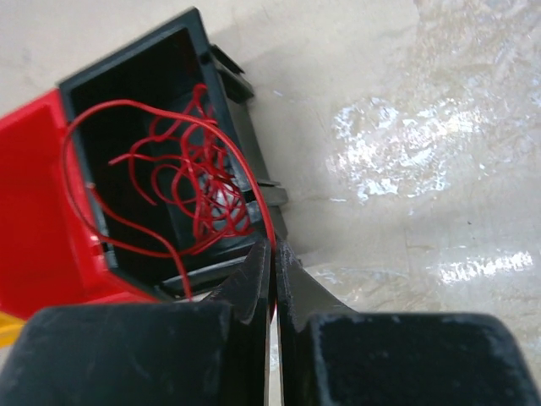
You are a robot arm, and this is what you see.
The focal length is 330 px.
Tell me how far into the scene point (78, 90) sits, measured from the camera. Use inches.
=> 9.2
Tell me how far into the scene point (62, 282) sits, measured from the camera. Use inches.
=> 12.3
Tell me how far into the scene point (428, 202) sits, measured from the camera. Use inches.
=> 9.5
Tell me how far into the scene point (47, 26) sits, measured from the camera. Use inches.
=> 13.4
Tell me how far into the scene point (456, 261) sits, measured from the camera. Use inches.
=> 9.4
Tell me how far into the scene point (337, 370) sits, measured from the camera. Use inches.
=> 1.2
